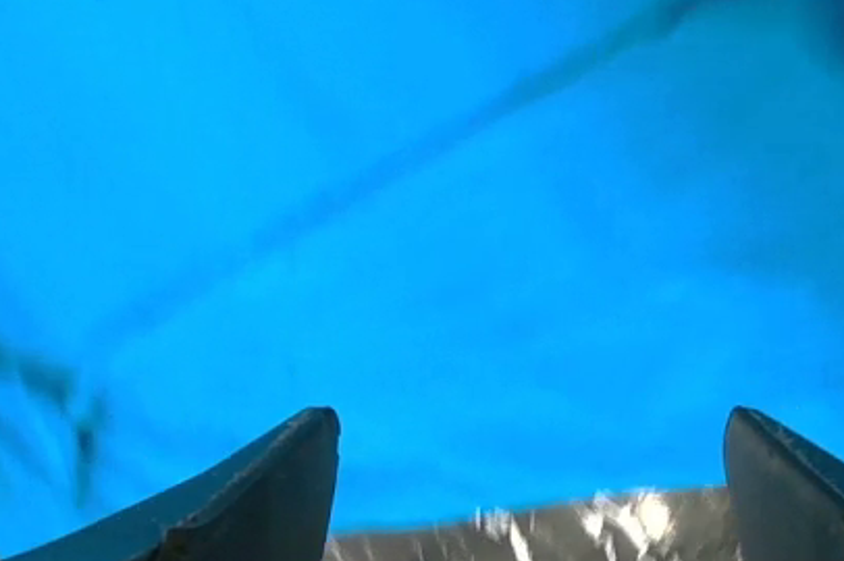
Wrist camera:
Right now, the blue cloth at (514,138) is 0.12 metres from the gripper tips.
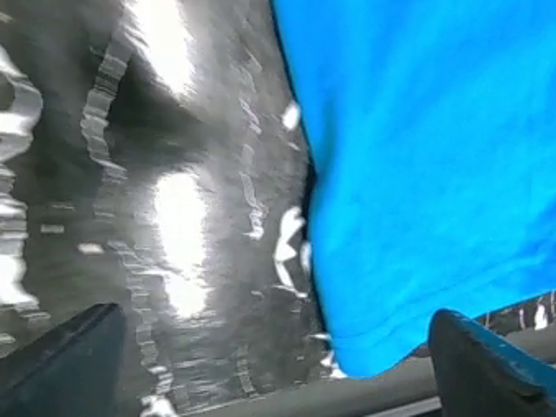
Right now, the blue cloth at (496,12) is 0.17 metres from the gripper tips.
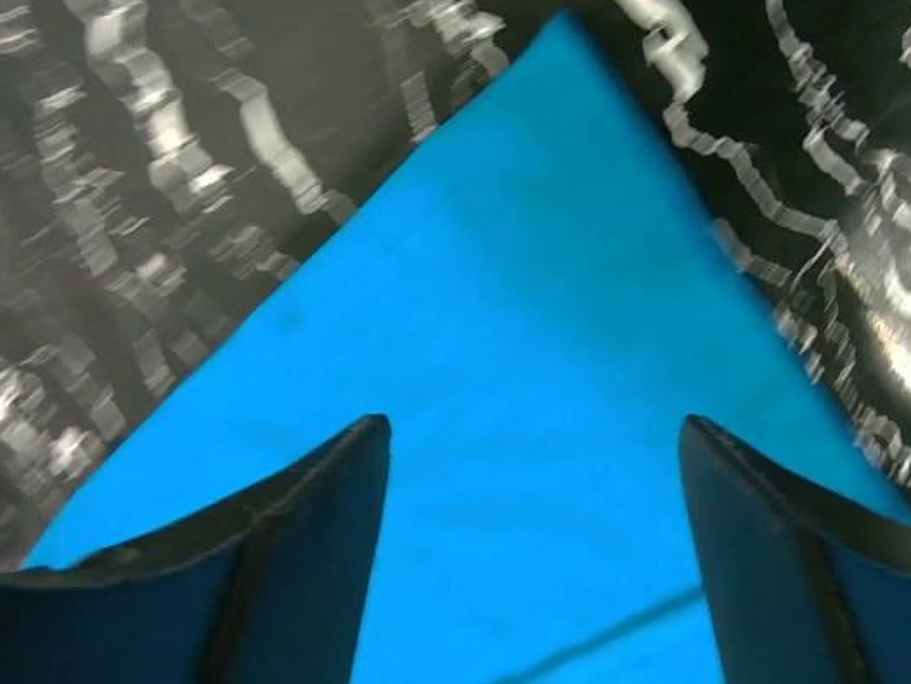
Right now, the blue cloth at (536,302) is 0.10 metres from the gripper tips.
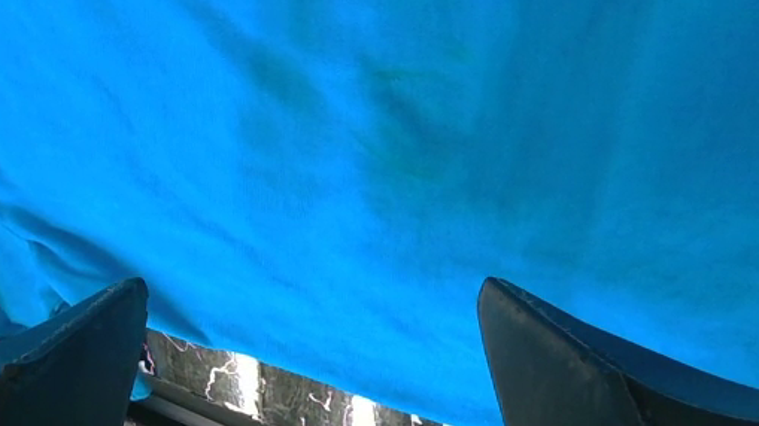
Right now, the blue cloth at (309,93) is 0.06 metres from the gripper tips.
